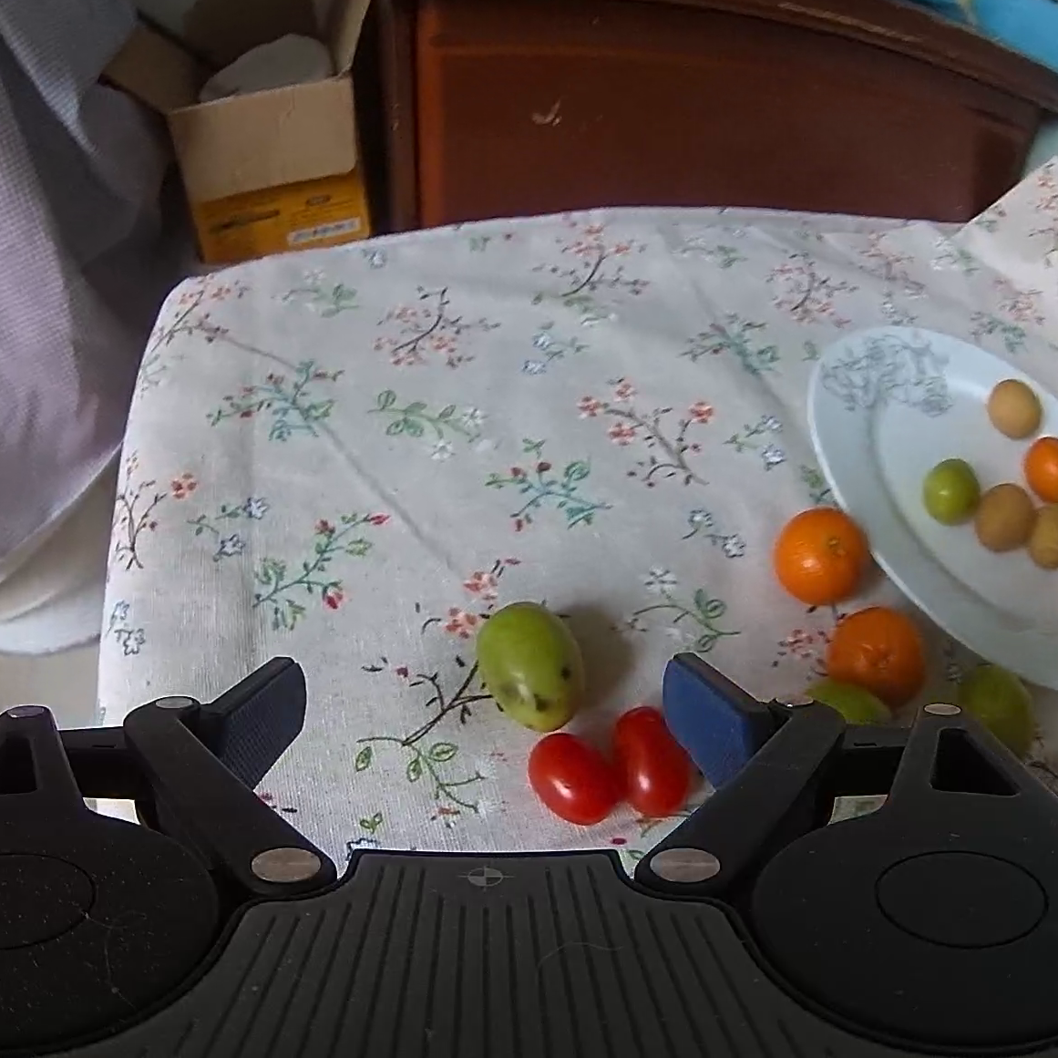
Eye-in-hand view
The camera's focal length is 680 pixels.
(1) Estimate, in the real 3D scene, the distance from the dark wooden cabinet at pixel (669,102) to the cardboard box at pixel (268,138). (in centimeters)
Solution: 25.5 centimeters
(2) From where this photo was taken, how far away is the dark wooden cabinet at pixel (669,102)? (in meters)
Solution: 0.300 meters
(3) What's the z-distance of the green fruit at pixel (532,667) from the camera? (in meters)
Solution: 0.173 meters
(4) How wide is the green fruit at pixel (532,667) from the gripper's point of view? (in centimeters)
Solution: 2.7 centimeters
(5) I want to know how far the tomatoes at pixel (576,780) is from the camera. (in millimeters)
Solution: 161 millimeters
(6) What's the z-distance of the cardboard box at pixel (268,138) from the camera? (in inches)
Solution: 15.2 inches
